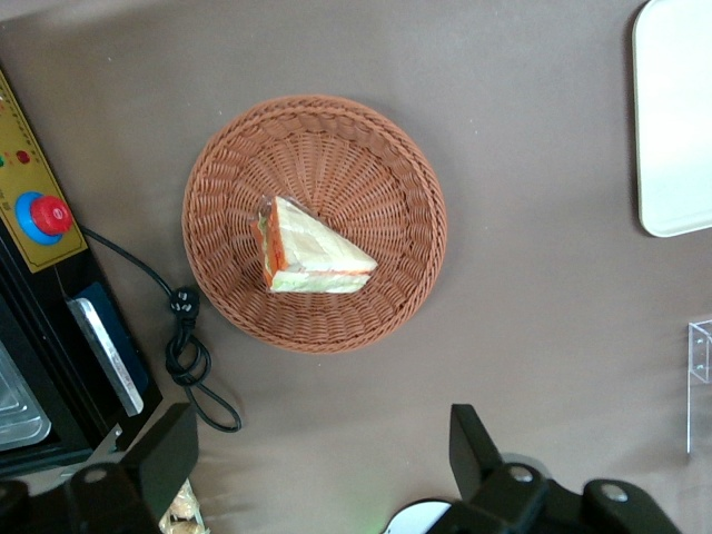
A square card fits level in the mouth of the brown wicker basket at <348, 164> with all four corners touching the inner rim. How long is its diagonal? 27 centimeters
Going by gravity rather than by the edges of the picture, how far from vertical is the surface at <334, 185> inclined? 86°
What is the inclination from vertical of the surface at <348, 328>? 36°
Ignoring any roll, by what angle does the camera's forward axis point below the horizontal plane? 72°
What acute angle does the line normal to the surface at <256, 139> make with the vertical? 60°
